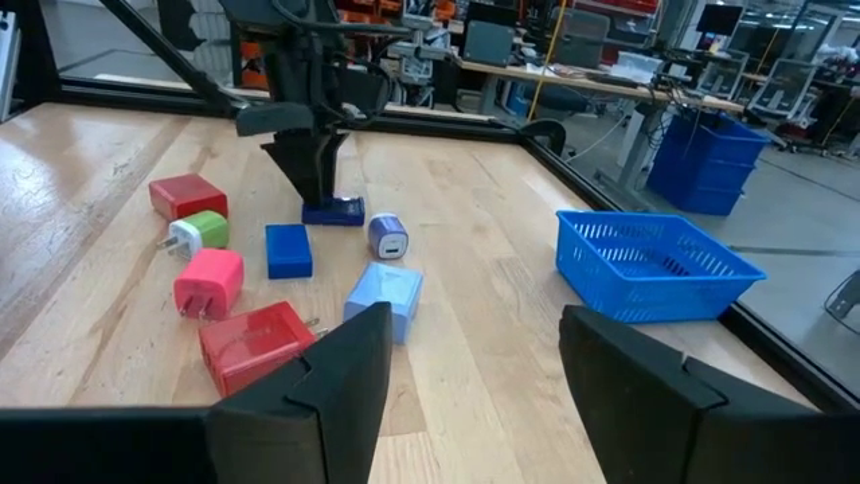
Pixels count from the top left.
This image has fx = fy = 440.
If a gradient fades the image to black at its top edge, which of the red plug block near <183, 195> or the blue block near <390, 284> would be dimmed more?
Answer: The red plug block
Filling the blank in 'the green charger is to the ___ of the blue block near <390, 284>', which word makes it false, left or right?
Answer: Right
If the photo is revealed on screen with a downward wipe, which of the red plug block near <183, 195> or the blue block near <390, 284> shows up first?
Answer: The red plug block
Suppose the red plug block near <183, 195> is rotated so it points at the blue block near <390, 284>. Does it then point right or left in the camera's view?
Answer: Right
